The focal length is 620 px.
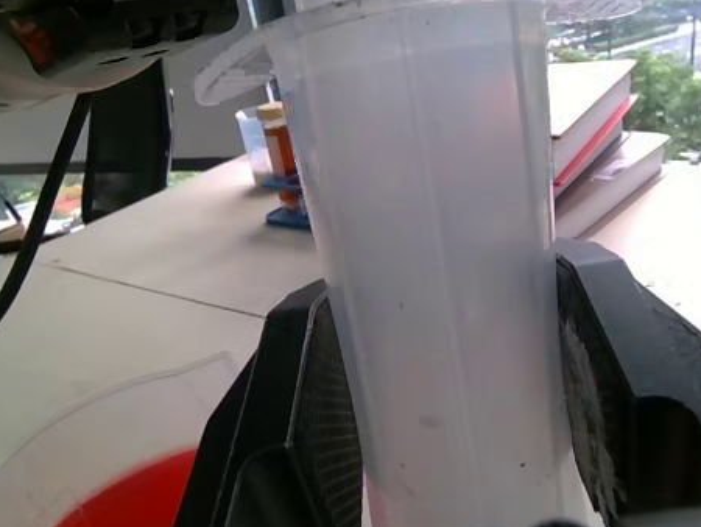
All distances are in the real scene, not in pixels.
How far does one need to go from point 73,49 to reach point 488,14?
8.9cm

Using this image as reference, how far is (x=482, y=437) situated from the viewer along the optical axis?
0.283 feet

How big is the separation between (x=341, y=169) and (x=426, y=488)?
0.05 m

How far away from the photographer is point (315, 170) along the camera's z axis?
8.3 centimetres

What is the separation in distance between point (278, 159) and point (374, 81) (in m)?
0.57

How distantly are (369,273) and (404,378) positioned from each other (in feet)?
0.05

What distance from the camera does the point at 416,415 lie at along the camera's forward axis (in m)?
0.09

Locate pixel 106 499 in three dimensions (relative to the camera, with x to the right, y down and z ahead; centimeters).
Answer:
(-9.4, 9.2, 24.3)

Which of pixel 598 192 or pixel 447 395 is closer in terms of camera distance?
pixel 447 395

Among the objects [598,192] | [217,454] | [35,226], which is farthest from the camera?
[598,192]

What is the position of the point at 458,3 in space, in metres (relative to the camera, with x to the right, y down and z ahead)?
(0.013, -0.031, 0.072)

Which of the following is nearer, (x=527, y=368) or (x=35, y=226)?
(x=527, y=368)

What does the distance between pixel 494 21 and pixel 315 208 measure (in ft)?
0.11

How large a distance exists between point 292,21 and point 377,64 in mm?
12

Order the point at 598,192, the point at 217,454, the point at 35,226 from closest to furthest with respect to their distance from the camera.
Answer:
the point at 217,454 < the point at 35,226 < the point at 598,192

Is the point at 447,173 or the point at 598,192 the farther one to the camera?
the point at 598,192

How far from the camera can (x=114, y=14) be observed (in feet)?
0.39

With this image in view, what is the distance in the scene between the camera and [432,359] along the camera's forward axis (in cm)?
8.3

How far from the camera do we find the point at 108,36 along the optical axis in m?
0.12

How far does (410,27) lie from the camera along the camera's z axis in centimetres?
7.3

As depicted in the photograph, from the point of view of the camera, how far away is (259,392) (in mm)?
72

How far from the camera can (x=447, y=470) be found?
0.09 m

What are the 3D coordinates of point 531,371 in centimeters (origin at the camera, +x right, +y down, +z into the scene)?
(2.5, 1.5, 8.4)
